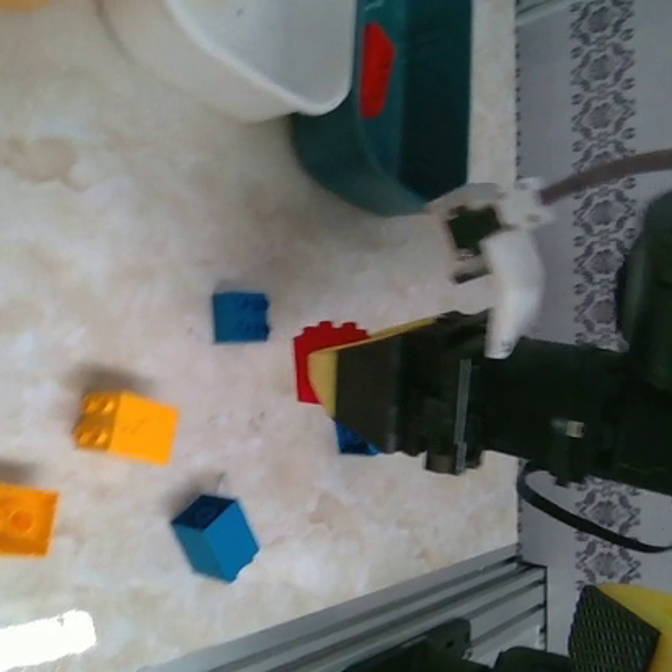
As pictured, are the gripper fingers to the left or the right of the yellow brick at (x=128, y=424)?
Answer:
Right
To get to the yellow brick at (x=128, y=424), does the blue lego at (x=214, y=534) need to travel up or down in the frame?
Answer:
Up
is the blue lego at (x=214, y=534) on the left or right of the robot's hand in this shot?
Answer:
Left
